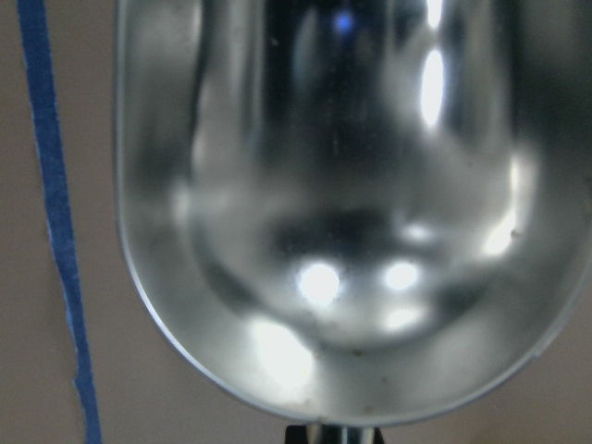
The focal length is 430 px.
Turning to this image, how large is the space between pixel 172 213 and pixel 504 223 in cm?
11.7

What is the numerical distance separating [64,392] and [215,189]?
5.53 inches

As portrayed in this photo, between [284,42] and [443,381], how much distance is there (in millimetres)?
122

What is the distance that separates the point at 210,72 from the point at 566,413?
10.96 inches

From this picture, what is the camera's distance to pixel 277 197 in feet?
0.49

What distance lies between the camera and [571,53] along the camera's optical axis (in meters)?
0.14

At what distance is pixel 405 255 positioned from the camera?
0.15 meters

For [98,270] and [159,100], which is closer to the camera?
[159,100]

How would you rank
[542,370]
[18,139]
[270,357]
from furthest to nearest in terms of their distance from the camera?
[542,370]
[18,139]
[270,357]

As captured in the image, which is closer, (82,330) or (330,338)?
(330,338)

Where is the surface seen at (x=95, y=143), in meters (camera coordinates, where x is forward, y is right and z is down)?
(0.173, -0.081, -0.031)

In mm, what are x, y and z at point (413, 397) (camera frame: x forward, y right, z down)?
(126, 35, 52)

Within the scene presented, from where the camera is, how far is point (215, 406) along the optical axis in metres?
0.22

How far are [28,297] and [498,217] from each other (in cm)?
19.8

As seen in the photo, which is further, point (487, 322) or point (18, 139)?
point (18, 139)

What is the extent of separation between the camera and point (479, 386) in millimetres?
132

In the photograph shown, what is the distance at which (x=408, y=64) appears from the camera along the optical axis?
0.15 metres

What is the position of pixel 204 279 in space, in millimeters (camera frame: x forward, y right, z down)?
(144, -31, 20)

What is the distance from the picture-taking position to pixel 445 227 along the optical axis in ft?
0.49

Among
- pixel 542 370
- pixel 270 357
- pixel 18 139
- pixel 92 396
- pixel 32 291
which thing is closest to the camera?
pixel 270 357

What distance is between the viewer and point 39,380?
0.20 metres

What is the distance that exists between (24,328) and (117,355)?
0.04 meters

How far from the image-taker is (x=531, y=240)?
0.499 feet
